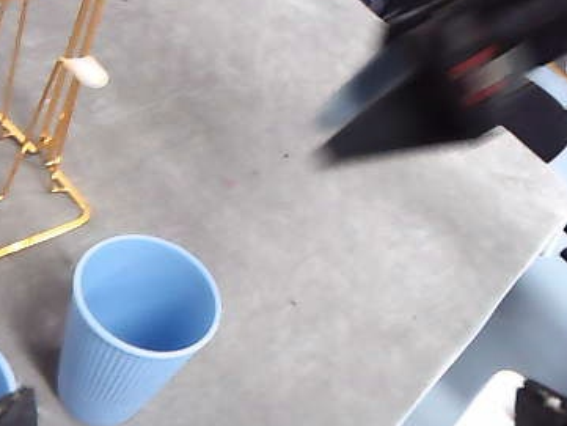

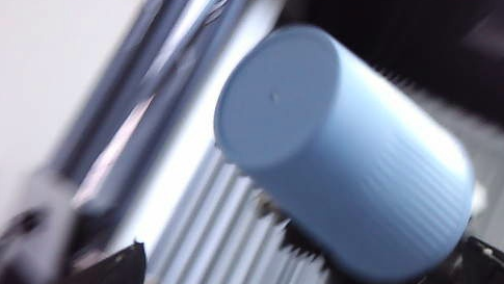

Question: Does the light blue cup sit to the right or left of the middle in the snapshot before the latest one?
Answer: Left

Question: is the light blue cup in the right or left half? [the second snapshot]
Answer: Right

